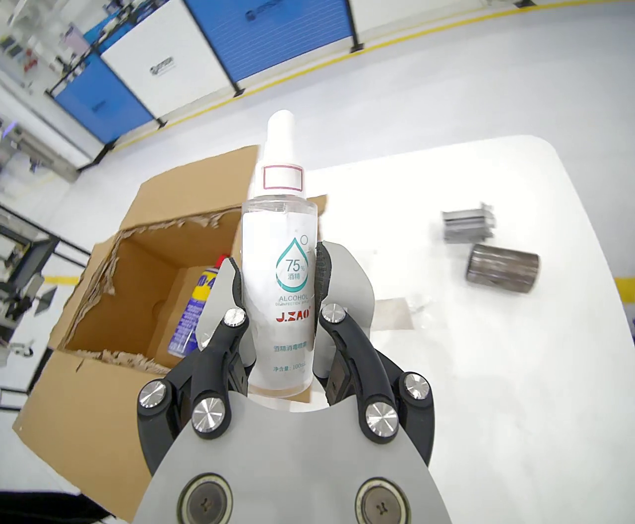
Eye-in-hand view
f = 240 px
Tell me which of the point at (107, 101) and the open cardboard box at pixel (144, 283) sits nearer to the lens. Answer: The open cardboard box at pixel (144, 283).
Give me the depth of the point at (107, 203). Answer: About 2.77 m.
How far from the camera would you say the point at (45, 174) is? Answer: About 3.69 m.
The point at (107, 203) is how far from the open cardboard box at pixel (144, 283)? Answer: About 3.07 m.
I'd like to know the distance between the point at (160, 128) and the point at (151, 124). Answer: About 0.38 m.
Who's closer to the camera, the point at (155, 125) or the point at (230, 106)? Answer: The point at (230, 106).
Tell me the distance between the camera and the point at (160, 128). Answer: About 3.26 m.
